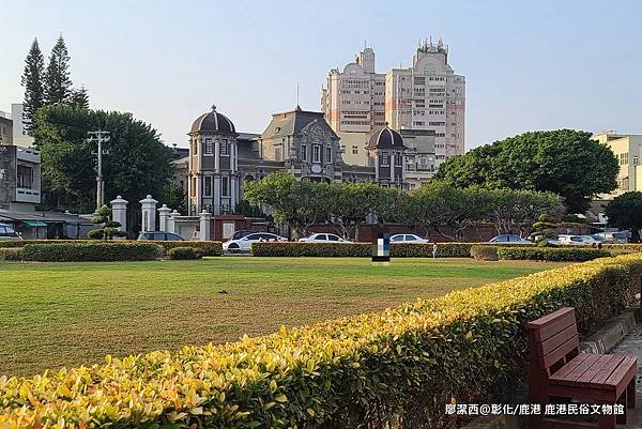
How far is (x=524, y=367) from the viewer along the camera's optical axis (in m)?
6.66

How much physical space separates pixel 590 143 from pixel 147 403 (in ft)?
195

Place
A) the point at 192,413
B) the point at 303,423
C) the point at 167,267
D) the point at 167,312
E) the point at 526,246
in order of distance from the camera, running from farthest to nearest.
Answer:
the point at 526,246, the point at 167,267, the point at 167,312, the point at 303,423, the point at 192,413

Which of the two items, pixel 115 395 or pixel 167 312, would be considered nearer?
pixel 115 395

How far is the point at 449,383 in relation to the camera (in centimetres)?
499

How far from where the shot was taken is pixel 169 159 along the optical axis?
55688 mm

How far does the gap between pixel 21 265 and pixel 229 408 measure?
2047cm

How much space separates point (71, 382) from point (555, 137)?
59.1 metres

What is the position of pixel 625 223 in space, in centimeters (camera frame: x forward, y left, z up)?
(6116, -2499, -70)

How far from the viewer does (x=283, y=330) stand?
15.1ft

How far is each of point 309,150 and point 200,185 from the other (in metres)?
11.4

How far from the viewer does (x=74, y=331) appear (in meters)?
8.82

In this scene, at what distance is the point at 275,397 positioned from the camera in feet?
10.5

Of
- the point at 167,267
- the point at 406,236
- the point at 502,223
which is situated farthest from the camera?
the point at 502,223

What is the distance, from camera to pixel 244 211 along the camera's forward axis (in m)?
56.6

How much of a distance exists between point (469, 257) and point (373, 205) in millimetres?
14355

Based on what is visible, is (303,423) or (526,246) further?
(526,246)

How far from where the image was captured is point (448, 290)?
14.9 m

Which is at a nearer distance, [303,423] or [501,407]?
[303,423]

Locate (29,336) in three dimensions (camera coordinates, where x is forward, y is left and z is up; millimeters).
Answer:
(8414, 3293, -1378)

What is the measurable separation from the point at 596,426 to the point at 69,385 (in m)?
3.93

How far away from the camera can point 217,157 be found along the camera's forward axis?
195ft

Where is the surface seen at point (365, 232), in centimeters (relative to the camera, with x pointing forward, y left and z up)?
(5128, -306, -125)
